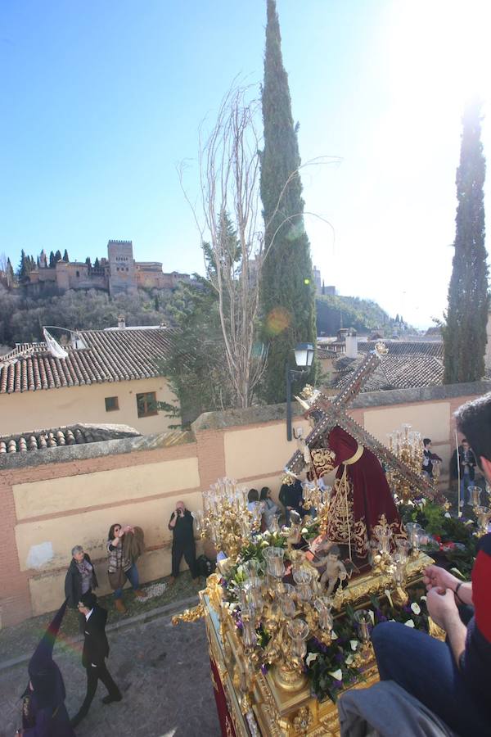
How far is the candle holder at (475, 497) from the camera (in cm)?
382.2
